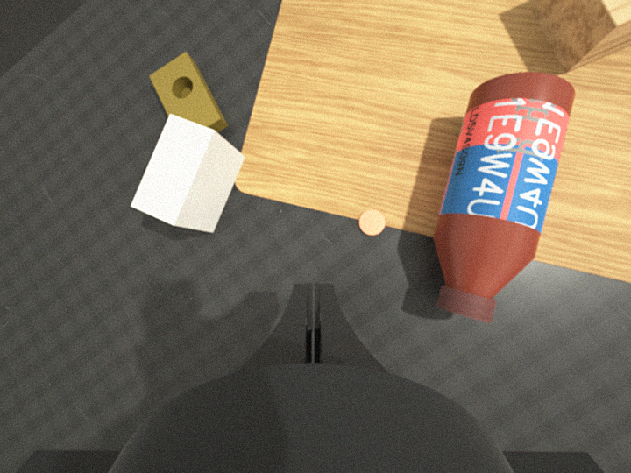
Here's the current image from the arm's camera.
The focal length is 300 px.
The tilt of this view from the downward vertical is 10°.
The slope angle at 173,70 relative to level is 0°.
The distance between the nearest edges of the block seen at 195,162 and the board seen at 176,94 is 4mm.
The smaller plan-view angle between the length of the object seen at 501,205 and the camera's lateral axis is 74°.
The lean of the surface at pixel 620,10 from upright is 90°.
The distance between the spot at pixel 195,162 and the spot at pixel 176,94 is 98mm.
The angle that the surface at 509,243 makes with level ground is 9°.
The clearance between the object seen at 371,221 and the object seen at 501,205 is 35mm.
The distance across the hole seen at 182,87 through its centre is 19mm.
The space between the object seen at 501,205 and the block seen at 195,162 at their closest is 150mm.
